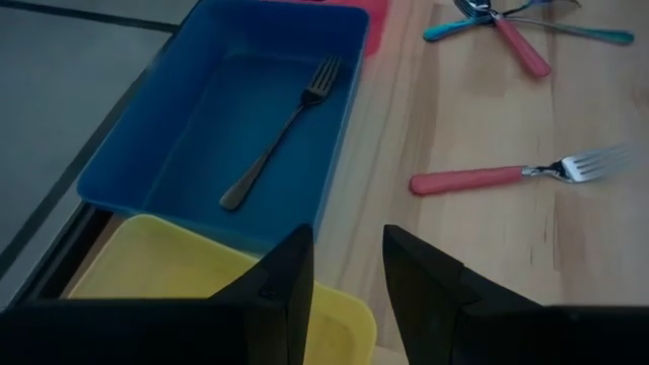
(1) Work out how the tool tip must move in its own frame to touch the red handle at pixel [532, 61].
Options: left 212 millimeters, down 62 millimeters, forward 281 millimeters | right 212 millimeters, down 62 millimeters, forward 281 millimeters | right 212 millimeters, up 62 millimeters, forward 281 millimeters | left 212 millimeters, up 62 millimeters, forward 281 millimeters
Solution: right 212 millimeters, up 62 millimeters, forward 281 millimeters
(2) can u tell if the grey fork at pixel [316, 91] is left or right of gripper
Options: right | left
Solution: left
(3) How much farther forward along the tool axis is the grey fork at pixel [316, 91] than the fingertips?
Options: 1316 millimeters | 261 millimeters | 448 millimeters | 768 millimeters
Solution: 261 millimeters
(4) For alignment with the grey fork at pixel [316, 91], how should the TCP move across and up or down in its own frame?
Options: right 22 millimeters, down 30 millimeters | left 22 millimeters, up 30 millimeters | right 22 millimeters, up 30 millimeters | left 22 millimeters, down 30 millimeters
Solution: left 22 millimeters, up 30 millimeters
